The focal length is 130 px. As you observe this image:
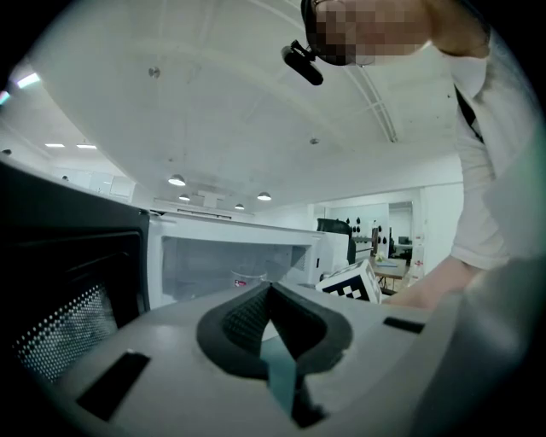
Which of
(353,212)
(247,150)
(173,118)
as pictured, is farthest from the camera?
(353,212)

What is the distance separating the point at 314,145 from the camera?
10.945 ft

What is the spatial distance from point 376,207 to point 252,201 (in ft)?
20.938

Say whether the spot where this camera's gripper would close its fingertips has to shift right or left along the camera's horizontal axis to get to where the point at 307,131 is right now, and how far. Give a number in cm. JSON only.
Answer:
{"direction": "right", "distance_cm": 88.6}

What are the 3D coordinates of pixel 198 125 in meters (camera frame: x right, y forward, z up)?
(-1.931, 2.642, 2.445)

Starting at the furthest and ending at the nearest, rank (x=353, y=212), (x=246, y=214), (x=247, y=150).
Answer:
1. (x=246, y=214)
2. (x=353, y=212)
3. (x=247, y=150)

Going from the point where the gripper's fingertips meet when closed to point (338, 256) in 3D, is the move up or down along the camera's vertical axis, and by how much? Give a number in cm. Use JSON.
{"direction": "down", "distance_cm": 4.5}

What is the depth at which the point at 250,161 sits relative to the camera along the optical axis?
435.9 centimetres

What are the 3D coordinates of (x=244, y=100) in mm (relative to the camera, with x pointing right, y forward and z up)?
(-587, 2103, 2490)

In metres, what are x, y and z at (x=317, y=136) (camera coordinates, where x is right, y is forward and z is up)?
(1.199, 2.953, 2.181)

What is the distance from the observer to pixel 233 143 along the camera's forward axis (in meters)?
3.505

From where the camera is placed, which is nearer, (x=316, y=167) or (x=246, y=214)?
(x=316, y=167)

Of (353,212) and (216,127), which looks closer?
(216,127)

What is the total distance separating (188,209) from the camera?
21.497ft

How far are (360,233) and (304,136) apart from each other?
4.063 m

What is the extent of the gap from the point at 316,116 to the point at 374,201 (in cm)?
359.1

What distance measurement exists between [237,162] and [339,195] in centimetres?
365.6

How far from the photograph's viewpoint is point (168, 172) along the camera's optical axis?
175.71 inches

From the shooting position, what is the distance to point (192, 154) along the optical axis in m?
3.711

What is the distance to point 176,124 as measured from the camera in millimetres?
2432

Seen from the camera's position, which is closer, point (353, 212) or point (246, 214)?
point (353, 212)

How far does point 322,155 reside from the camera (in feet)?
12.326

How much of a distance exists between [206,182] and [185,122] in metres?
3.445

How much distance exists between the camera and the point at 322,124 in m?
2.536

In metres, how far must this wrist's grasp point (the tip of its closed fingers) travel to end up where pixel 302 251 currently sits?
0.214

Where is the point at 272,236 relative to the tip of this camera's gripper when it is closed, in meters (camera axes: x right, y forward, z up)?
(-0.008, 0.113, 0.021)

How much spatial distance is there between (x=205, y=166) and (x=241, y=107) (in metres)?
2.989
